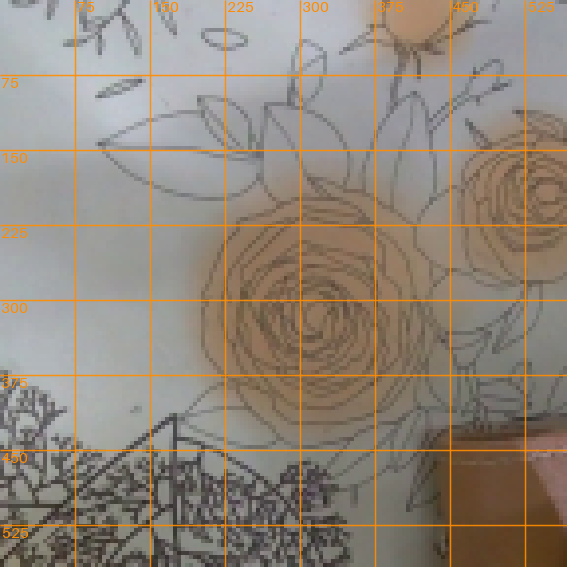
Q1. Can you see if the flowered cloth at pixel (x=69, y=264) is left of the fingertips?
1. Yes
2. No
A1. 1.

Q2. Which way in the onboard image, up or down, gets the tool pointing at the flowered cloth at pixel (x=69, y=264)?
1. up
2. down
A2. 1.

